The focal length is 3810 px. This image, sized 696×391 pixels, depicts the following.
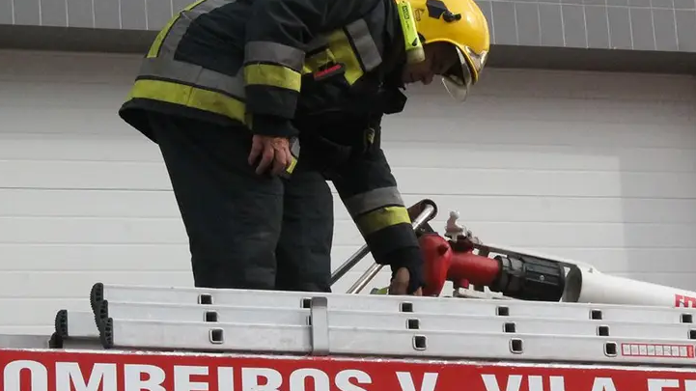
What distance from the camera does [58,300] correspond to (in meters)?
19.9

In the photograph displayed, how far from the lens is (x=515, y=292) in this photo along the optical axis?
14.7 m

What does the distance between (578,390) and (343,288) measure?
10006 mm

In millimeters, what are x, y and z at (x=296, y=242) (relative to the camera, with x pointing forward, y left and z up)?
(12297, 165, -153)

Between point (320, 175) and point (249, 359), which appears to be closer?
point (249, 359)

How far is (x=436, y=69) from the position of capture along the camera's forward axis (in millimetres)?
12518

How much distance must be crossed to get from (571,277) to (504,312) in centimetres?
458

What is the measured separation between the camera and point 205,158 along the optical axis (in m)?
11.6

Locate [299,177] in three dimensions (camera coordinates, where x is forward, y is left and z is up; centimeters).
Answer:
(1239, 16, 6)

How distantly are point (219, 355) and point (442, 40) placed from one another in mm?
2868

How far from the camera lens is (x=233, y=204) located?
37.8 ft

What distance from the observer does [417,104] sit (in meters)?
21.5

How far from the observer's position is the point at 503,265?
14508mm

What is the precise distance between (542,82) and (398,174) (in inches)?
54.1

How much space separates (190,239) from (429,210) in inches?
107

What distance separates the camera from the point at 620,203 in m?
22.1

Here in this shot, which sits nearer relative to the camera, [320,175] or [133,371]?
[133,371]

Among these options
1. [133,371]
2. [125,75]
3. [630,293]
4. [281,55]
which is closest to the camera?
[133,371]

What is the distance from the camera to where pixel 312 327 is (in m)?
9.98

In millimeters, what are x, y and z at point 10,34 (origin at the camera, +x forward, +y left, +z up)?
(19852, 1758, 839)

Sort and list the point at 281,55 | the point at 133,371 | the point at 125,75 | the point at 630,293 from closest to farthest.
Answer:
1. the point at 133,371
2. the point at 281,55
3. the point at 630,293
4. the point at 125,75

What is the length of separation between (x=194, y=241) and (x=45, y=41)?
864cm

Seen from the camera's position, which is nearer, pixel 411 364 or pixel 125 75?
pixel 411 364
